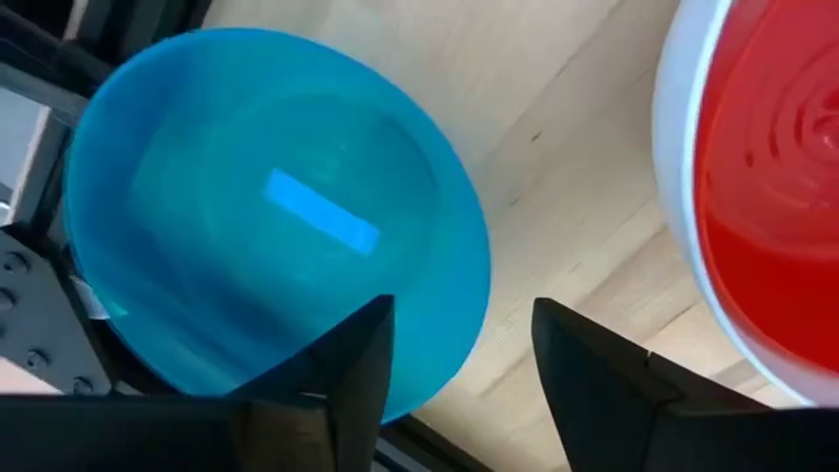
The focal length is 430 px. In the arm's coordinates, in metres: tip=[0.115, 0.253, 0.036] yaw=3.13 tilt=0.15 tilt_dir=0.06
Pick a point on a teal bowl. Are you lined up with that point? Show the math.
Teal bowl: pixel (262, 209)
Spot straight below the gripper: (470, 251)
Gap right in the picture ≈ -0.074 m
Gap up in the picture ≈ 0.015 m
Picture right, in the arm's axes = (cos(yaw), sin(yaw)) = (cos(3.13), sin(3.13)) = (-1.000, 0.012)
Picture up, in the arm's axes = (-sin(yaw), cos(yaw)) = (-0.012, -1.000)
Move = gap right · picture right + gap up · picture up = -0.074 · (-1.000, 0.012) + 0.015 · (-0.012, -1.000) = (0.074, -0.016) m
Target = tip + move = (0.115, 0.253) + (0.074, -0.016) = (0.189, 0.237) m
Distance to move = √(0.074² + (-0.016)²) = 0.076 m
Lined up (within 0.02 m)? 0.076 ≥ 0.02, so no
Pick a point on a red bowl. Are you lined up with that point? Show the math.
Red bowl: pixel (774, 171)
Spot straight below the gripper: (470, 251)
Gap right in the picture ≈ 0.090 m
Gap up in the picture ≈ 0.031 m
Picture right, in the arm's axes = (cos(yaw), sin(yaw)) = (cos(3.13), sin(3.13)) = (-1.000, 0.012)
Picture up, in the arm's axes = (-sin(yaw), cos(yaw)) = (-0.012, -1.000)
Move = gap right · picture right + gap up · picture up = 0.090 · (-1.000, 0.012) + 0.031 · (-0.012, -1.000) = (-0.090, -0.030) m
Target = tip + move = (0.115, 0.253) + (-0.090, -0.030) = (0.025, 0.223) m
Distance to move = √((-0.090)² + (-0.030)²) = 0.095 m
Lined up (within 0.02 m)? 0.095 ≥ 0.02, so no
